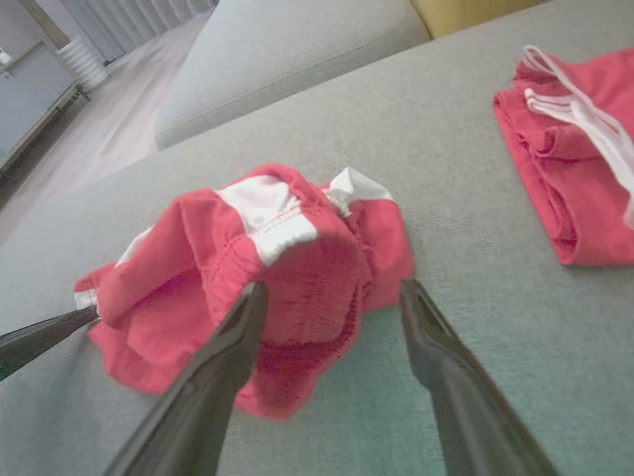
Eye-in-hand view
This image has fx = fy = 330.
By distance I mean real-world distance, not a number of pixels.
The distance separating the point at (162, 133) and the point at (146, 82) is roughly 85.3 in.
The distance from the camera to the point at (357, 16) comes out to 23.0 in.
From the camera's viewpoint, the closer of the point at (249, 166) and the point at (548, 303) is the point at (548, 303).
